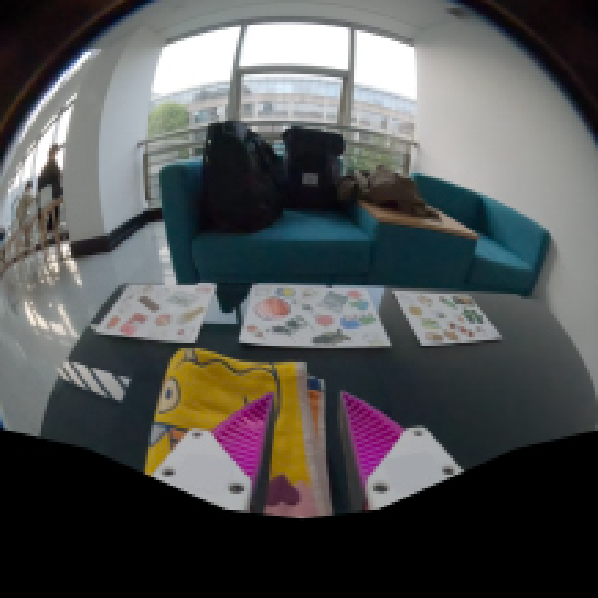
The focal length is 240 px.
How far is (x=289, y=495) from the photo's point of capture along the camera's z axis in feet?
0.456

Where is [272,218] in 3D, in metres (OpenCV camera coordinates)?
(-0.093, -0.287, 0.818)

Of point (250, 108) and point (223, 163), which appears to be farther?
point (250, 108)

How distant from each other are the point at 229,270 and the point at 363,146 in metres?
2.289

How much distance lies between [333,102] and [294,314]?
270.1 centimetres

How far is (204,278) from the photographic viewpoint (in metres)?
0.775

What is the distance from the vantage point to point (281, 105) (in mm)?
1953

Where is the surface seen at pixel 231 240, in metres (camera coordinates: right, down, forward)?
(-0.211, -0.185, 0.718)

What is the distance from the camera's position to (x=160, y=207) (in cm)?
239.5

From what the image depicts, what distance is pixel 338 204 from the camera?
3.411 ft

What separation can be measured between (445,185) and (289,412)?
152.9 cm

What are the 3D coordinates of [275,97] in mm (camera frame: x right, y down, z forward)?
(-263, -2191, 1886)

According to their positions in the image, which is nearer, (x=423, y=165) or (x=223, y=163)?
(x=223, y=163)

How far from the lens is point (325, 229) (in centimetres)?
81.9

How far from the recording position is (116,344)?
28.4 centimetres

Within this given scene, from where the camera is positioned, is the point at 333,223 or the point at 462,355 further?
the point at 333,223

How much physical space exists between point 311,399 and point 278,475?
91mm

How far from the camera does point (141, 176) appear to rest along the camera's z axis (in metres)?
2.118

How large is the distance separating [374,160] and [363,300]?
2497 mm

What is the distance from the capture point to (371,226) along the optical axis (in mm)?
741

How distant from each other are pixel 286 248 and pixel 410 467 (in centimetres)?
70.6

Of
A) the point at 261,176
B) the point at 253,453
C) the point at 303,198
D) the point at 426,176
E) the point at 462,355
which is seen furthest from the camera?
the point at 426,176

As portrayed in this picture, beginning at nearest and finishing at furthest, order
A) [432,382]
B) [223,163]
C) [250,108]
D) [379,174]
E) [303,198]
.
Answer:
[432,382]
[223,163]
[379,174]
[303,198]
[250,108]
